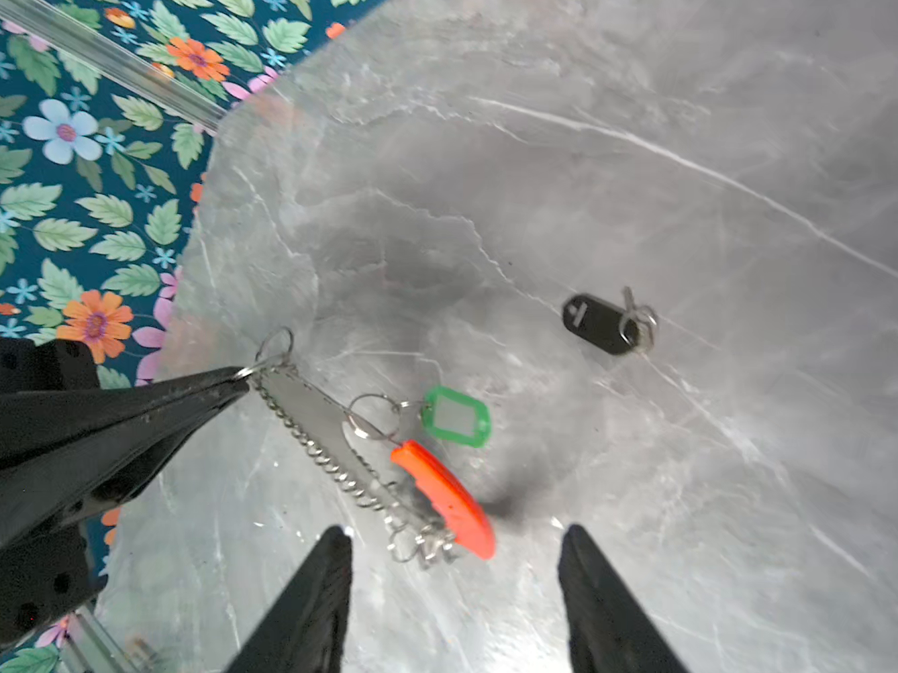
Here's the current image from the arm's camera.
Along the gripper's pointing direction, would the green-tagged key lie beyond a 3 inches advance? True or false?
true
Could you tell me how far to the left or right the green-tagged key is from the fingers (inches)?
0.2 inches right
